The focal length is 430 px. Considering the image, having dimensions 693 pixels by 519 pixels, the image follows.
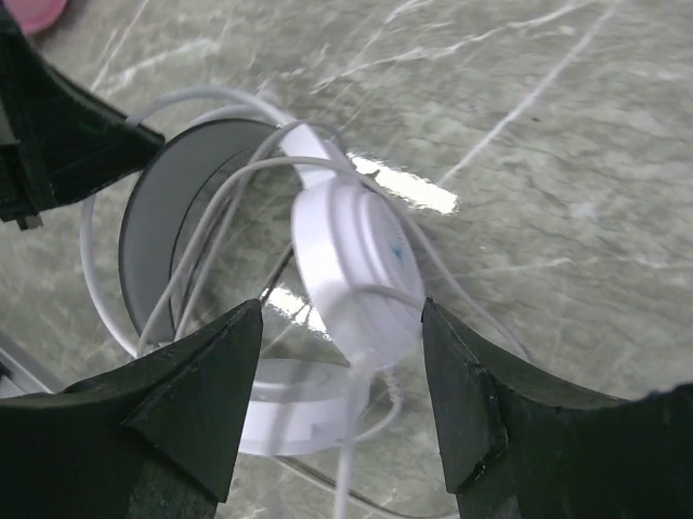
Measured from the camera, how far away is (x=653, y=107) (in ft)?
0.76

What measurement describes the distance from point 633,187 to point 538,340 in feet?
0.33

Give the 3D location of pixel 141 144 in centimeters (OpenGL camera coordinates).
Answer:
(-13.4, 7.1, -26.6)

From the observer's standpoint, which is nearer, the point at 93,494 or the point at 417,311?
the point at 93,494

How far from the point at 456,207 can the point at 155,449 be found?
8.79 inches

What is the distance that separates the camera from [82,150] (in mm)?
238

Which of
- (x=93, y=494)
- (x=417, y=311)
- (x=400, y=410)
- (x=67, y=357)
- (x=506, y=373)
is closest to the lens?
(x=93, y=494)

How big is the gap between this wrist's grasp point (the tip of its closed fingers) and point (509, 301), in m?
0.14

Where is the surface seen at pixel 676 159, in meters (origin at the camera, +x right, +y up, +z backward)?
(0.173, 0.053, -0.226)

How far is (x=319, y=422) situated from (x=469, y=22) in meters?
0.25

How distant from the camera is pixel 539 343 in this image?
0.24m

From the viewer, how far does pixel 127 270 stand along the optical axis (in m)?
0.27

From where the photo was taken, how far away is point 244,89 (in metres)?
0.32

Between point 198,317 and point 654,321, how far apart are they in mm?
295

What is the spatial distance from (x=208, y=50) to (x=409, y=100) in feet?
0.56

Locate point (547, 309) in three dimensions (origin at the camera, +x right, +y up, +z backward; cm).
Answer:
(11.1, -3.0, -24.3)

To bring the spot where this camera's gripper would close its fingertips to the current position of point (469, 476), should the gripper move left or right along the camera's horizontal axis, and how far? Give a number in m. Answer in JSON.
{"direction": "right", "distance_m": 0.029}

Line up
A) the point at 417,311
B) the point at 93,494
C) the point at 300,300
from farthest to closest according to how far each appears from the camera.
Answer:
the point at 300,300, the point at 417,311, the point at 93,494

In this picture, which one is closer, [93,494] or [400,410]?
[93,494]

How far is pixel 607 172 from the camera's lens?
23.6 centimetres

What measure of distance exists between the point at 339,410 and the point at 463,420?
112 mm

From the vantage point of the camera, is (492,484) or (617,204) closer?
(492,484)

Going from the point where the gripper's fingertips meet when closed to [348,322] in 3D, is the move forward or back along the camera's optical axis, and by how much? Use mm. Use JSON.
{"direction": "forward", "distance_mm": 29}

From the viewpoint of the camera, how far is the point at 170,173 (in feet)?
0.90

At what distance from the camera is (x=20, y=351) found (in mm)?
384

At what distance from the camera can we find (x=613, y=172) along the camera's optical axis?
0.773 ft

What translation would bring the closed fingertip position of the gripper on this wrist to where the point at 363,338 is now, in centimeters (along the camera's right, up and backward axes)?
(0.9, -1.6, -3.1)
